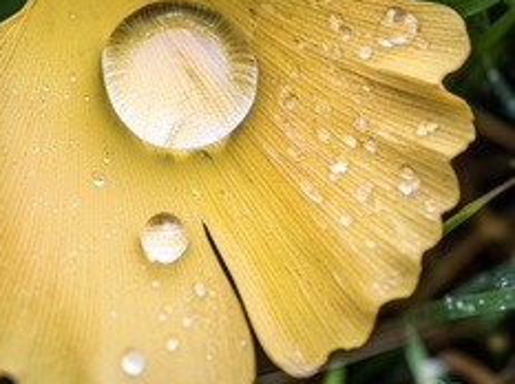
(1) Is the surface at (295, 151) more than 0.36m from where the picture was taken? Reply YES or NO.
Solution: NO
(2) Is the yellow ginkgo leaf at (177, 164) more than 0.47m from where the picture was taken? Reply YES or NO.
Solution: NO
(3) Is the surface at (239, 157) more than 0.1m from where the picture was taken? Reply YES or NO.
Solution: YES
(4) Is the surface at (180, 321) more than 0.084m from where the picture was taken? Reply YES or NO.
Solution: YES
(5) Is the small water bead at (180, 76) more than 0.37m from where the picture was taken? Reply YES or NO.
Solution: NO
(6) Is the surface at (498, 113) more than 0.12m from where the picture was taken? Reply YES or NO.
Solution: YES
